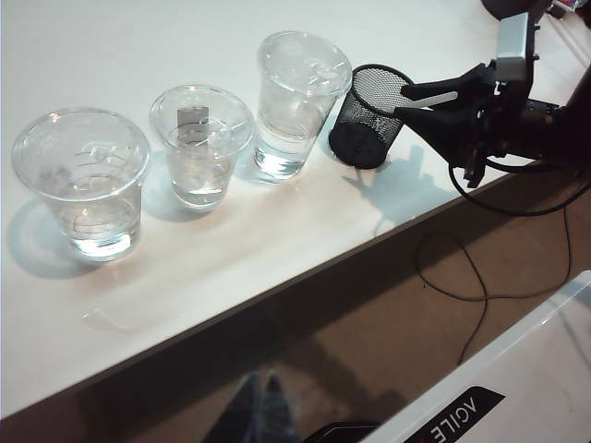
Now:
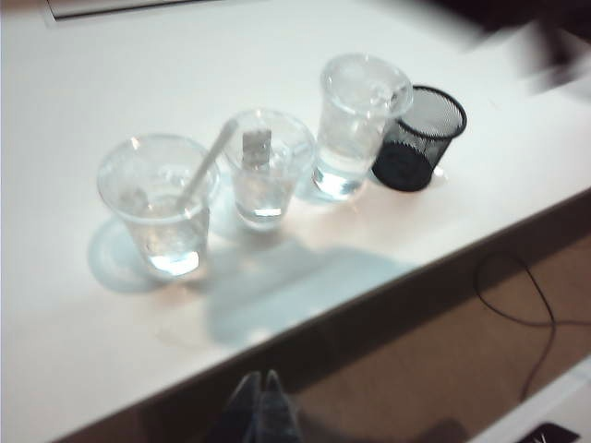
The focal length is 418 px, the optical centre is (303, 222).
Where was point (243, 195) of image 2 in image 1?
[179, 174]
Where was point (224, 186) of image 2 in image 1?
[158, 165]
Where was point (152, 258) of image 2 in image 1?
[80, 241]
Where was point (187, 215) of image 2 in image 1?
[116, 194]
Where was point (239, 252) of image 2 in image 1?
[176, 233]
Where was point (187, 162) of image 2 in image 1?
[115, 139]
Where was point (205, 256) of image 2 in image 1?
[139, 238]
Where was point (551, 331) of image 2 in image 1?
[484, 305]
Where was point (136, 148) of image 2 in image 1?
[55, 123]
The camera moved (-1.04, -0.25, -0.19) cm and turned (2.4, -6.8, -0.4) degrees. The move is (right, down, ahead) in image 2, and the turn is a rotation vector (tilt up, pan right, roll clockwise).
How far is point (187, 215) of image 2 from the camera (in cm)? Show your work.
Same point in image 1: (116, 194)
Lens distortion: small
Without the rotation = (116, 194) rotated by (-2.4, 6.8, 0.4) degrees = (173, 211)
Shift in x = 173 - 187 = -14 px
Pixels from centre = 173 - 303 = -130 px
Depth = (focal length * move right - pixels from centre * move ahead) / shift = (418 * (-1.04) - (-130) * (-0.19)) / (-14) = (-434.72 - 24.7) / (-14) = -459.42 / (-14) = 32.8 cm
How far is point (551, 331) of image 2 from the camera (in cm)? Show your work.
Same point in image 1: (484, 305)
Lens distortion: small
Without the rotation = (484, 305) rotated by (-2.4, 6.8, 0.4) degrees = (548, 331)
Shift in x = 548 - 551 = -3 px, too small to triangulate
Depth by eye ~ 134.9 cm
